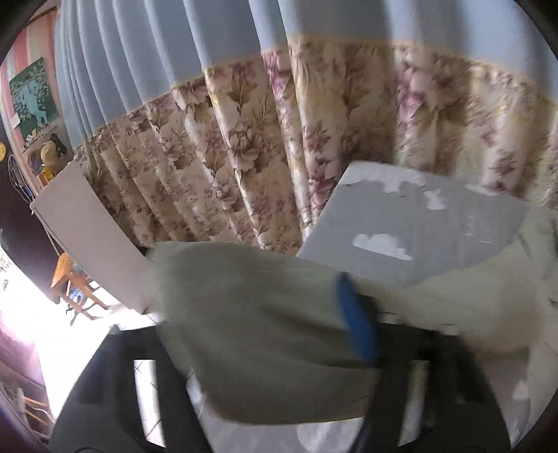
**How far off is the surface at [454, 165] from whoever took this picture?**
372 millimetres

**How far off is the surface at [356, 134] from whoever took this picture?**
446 millimetres

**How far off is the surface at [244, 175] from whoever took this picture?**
562 millimetres

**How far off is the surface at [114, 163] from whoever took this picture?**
830 millimetres

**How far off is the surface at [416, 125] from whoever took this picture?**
299 millimetres

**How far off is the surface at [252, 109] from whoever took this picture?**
490 millimetres

